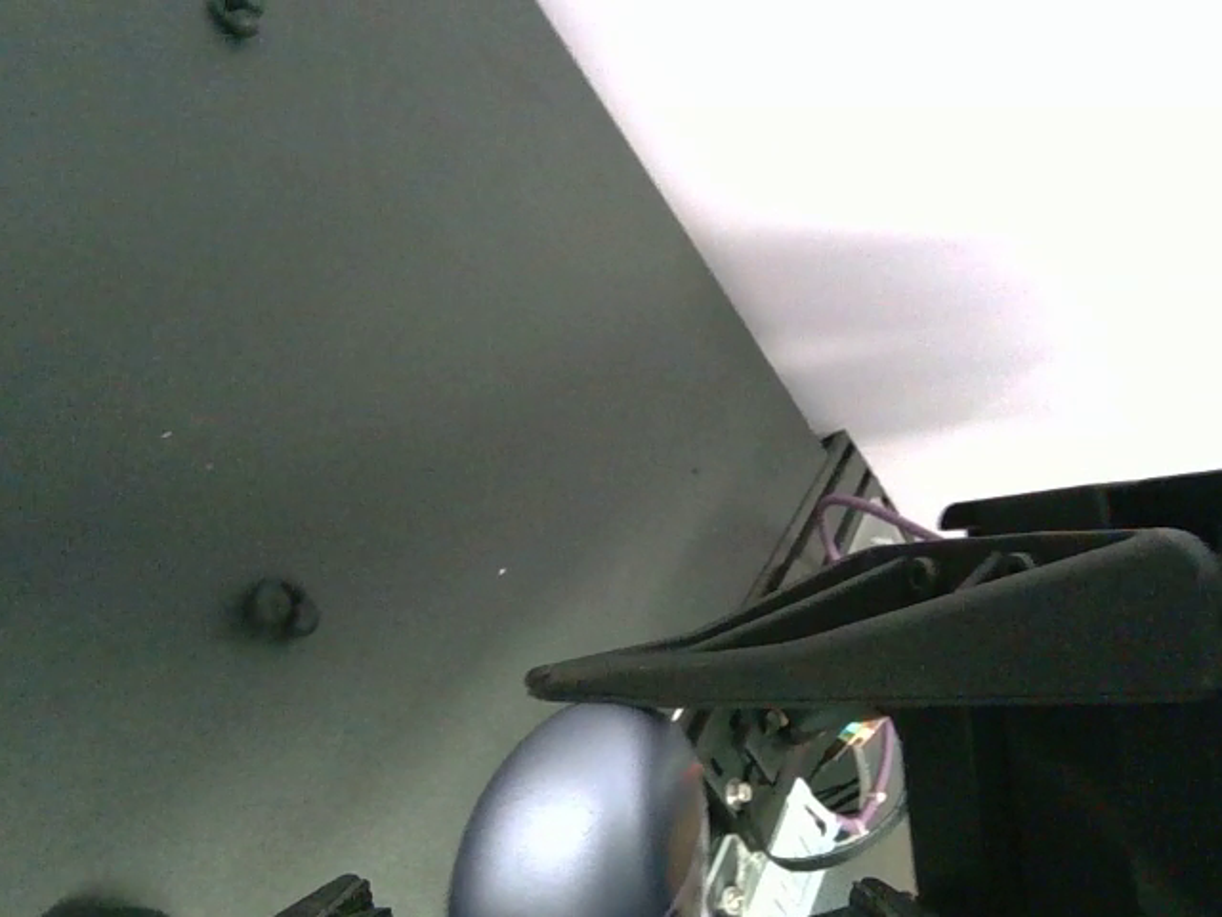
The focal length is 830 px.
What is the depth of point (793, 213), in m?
0.66
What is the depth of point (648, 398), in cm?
53.4
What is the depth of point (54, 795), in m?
0.23
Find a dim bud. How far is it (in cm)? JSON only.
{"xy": [281, 608], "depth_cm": 30.1}
